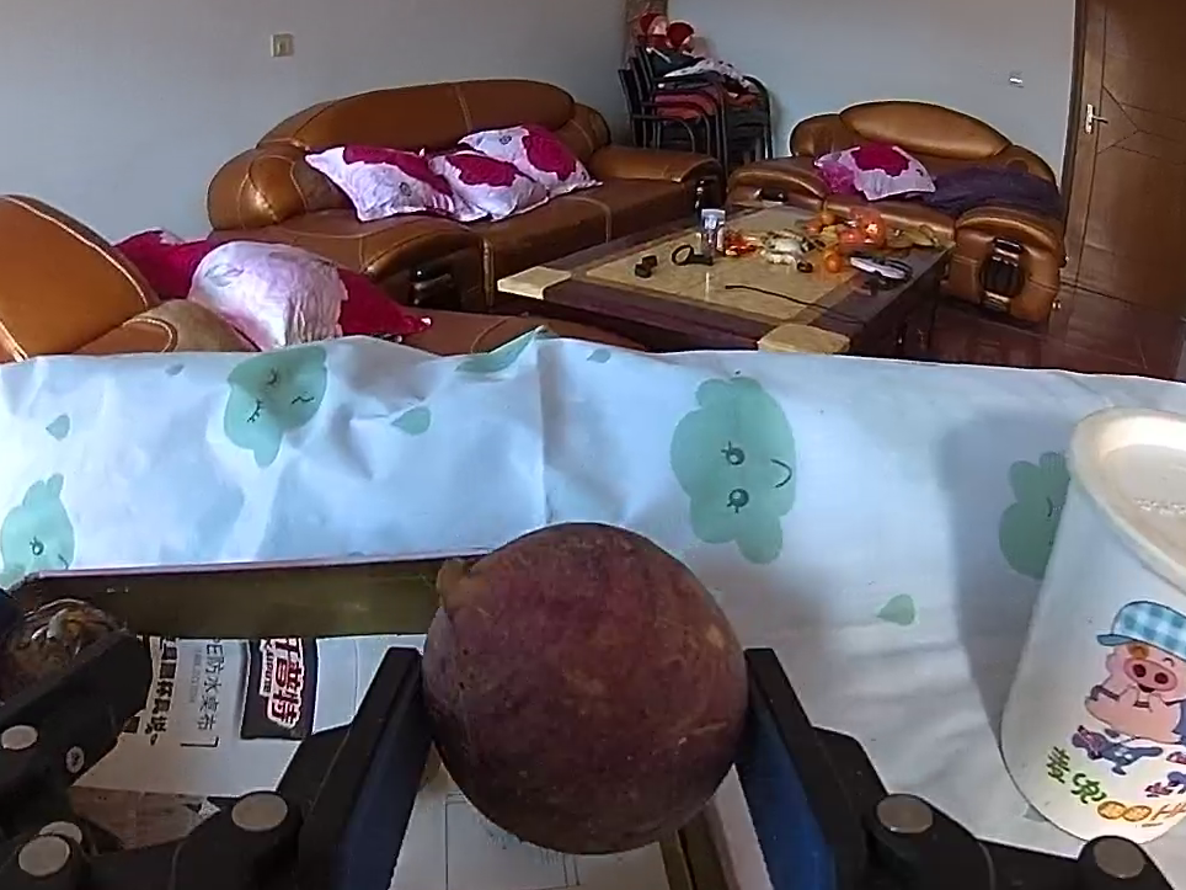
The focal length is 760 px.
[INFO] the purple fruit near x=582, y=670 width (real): 4.3 cm.
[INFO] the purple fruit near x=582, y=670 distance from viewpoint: 9.1 cm.
